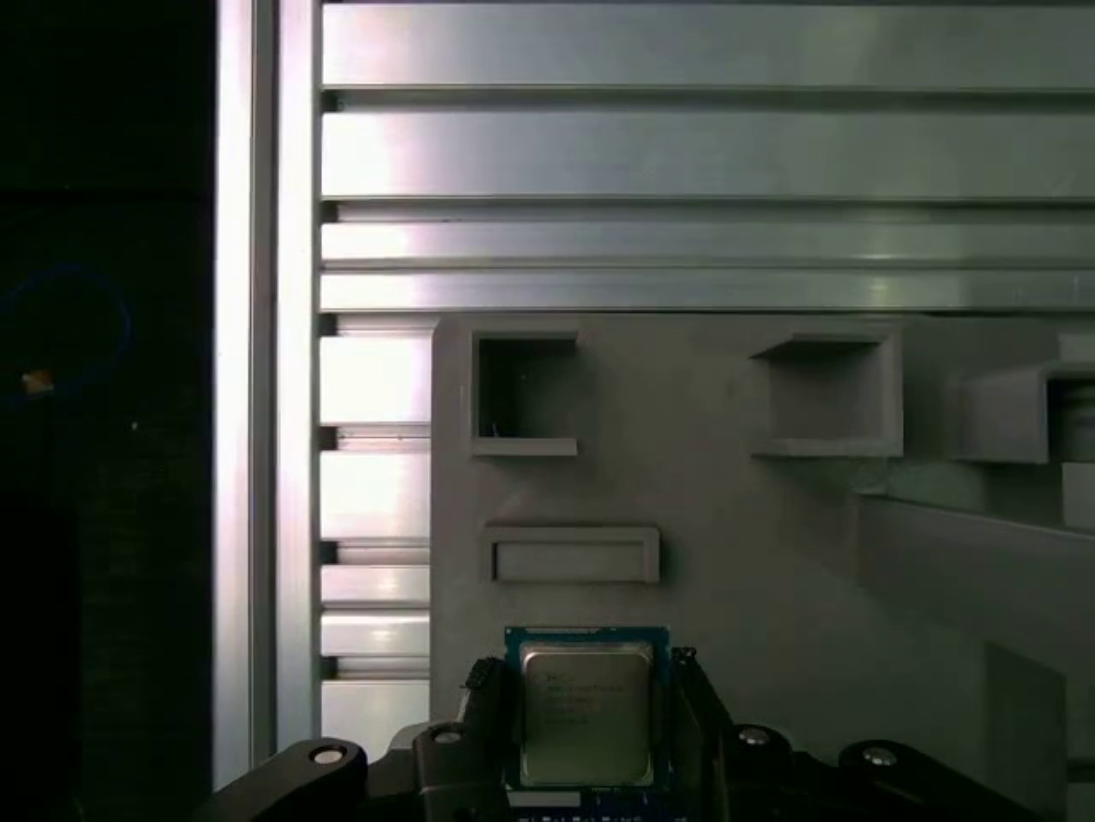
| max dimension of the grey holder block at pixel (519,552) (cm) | 6 |
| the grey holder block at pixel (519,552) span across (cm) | 2 |
